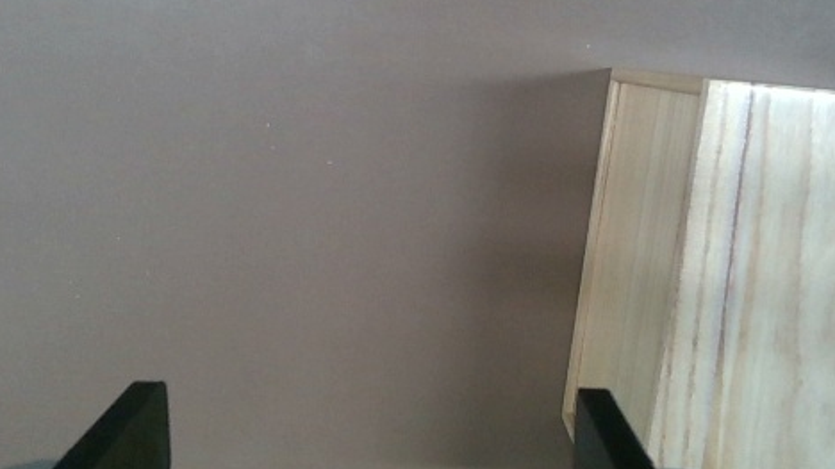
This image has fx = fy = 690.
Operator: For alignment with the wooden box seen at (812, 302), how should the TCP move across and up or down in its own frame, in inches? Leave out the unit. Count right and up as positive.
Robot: [10.5, -2.0]
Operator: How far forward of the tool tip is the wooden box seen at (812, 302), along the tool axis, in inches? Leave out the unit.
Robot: 11.0
